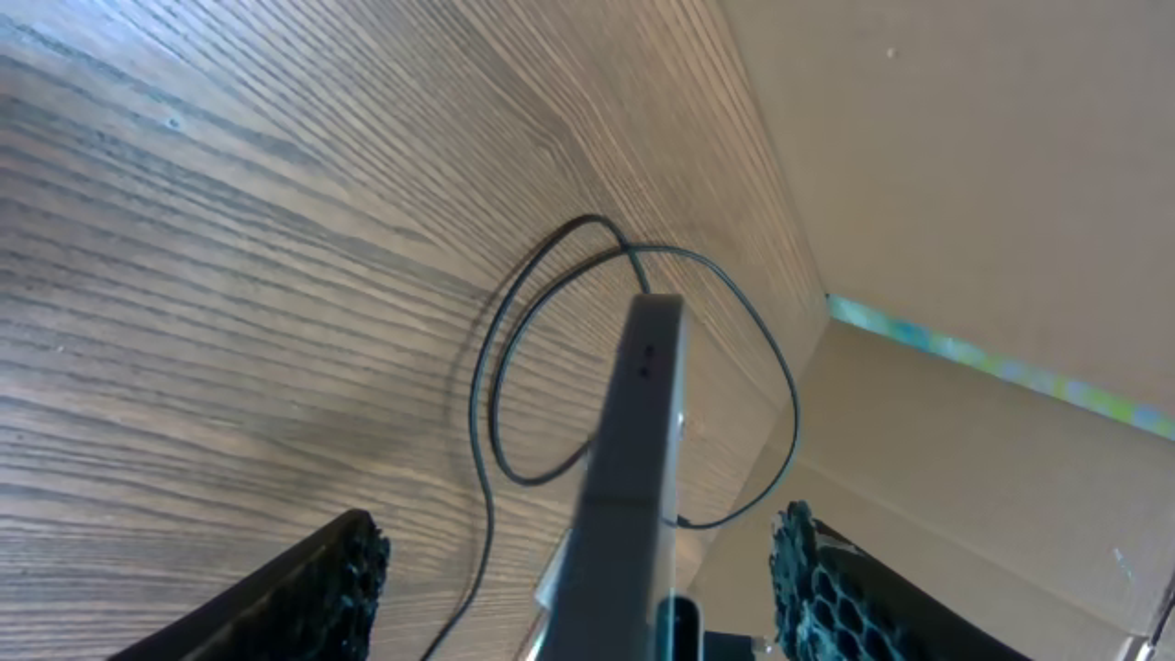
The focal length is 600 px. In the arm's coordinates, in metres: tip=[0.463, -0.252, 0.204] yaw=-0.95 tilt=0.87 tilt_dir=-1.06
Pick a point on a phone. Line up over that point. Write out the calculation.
Phone: pixel (632, 458)
Where the gripper would land: (144, 225)
Gap right in the picture ≈ -0.013 m, after correcting for the viewing angle (in raw pixels, the point is right of the landing spot)
Gap up in the picture ≈ 0.037 m, after correcting for the viewing angle (in raw pixels, the point is below the landing spot)
Picture right, in the arm's axes = (cos(yaw), sin(yaw)) = (cos(-0.95), sin(-0.95)) = (0.582, -0.813)
Picture up, in the arm's axes = (-sin(yaw), cos(yaw)) = (0.813, 0.582)
Move = gap right · picture right + gap up · picture up = -0.013 · (0.582, -0.813) + 0.037 · (0.813, 0.582) = (0.023, 0.032) m
Goal = tip + move = (0.463, -0.252) + (0.023, 0.032) = (0.486, -0.220) m
Distance to move = √(0.023² + 0.032²) = 0.039 m
Lined up before the move (within 0.02 m)? 0.039 ≥ 0.02, so no
